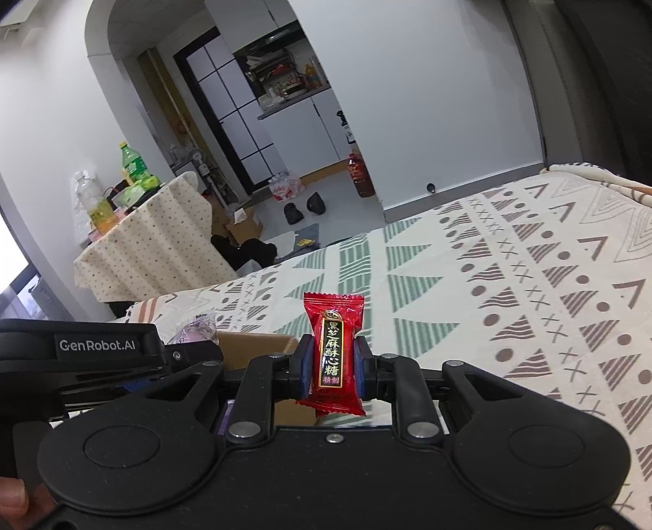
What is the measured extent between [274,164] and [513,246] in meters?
3.131

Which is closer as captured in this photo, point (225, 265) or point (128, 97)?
point (225, 265)

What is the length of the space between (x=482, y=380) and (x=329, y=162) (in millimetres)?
2713

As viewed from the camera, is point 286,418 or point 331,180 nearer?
point 286,418

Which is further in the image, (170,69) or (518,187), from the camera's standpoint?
(170,69)

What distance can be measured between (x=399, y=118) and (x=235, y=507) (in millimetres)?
1443

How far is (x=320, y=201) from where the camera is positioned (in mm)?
2015

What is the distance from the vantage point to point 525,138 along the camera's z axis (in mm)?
1197

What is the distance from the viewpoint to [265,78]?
2.531 metres

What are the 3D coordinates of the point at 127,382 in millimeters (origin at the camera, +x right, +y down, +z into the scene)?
(-87, 48, 99)

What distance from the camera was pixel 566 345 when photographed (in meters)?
0.219

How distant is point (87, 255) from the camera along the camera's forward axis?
735 mm

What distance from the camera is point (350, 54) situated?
3.571 feet

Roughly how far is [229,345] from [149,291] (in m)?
0.683

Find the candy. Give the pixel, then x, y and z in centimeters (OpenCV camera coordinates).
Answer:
[333, 355], at (-0.1, 3.7, 12.7)

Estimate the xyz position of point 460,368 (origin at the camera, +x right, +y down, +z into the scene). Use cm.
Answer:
(3.9, 3.1, 8.5)

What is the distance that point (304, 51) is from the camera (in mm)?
2410

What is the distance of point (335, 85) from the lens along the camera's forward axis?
1180 mm
